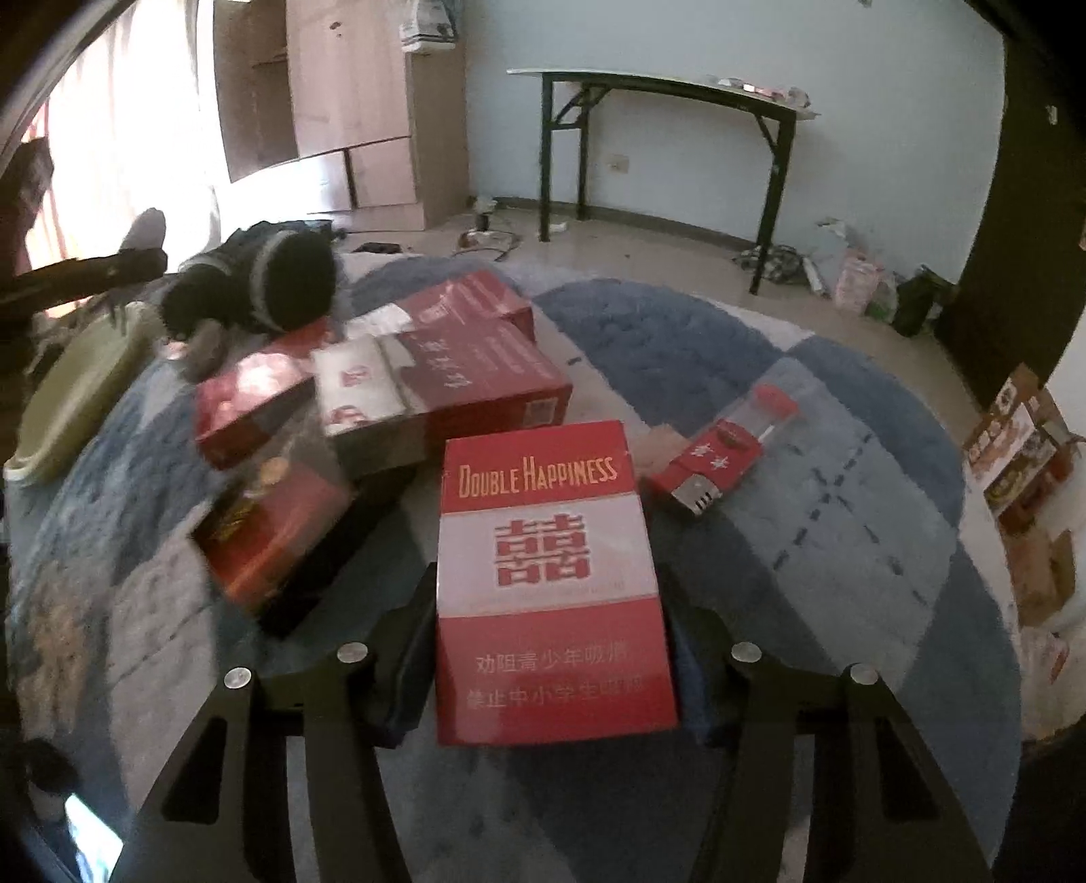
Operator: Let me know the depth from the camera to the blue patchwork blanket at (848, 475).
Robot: around 16.4 cm
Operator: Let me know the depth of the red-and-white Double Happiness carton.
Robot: around 9.1 cm
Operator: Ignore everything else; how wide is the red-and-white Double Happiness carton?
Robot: around 5.0 cm
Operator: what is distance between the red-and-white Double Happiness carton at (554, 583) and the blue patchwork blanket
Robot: around 16.1 cm
